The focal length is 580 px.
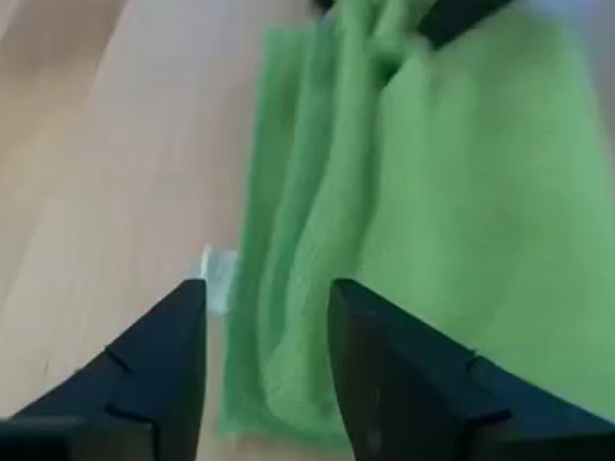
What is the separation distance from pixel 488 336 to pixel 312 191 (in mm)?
64

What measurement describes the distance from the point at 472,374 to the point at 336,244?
0.095 m

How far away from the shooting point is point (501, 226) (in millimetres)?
178

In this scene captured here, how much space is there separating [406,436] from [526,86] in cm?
15.7

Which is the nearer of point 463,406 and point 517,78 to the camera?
point 463,406

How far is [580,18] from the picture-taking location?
26.0 centimetres

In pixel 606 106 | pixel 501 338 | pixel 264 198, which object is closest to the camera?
pixel 501 338

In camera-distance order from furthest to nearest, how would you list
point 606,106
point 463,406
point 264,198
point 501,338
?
point 606,106 → point 264,198 → point 501,338 → point 463,406

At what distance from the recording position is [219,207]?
20.2 cm

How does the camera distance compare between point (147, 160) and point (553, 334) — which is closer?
point (553, 334)

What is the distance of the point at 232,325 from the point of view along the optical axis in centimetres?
17.7

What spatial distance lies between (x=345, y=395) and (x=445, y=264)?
8.3cm

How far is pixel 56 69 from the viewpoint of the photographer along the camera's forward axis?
22.6cm

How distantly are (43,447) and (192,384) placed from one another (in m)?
0.058

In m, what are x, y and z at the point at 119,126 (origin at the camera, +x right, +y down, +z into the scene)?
(-0.073, -0.040, 0.215)

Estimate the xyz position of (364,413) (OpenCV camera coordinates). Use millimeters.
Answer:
(8, 26, 87)

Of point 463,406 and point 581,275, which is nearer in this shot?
point 463,406

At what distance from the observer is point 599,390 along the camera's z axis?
0.512 feet

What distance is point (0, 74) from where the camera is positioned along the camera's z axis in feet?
0.732

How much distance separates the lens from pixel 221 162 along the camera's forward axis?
0.211 meters

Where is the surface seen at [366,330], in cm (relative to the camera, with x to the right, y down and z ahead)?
(0.8, 1.4, 8.6)

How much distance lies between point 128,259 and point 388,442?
0.430 ft

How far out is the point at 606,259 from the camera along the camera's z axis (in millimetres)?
174
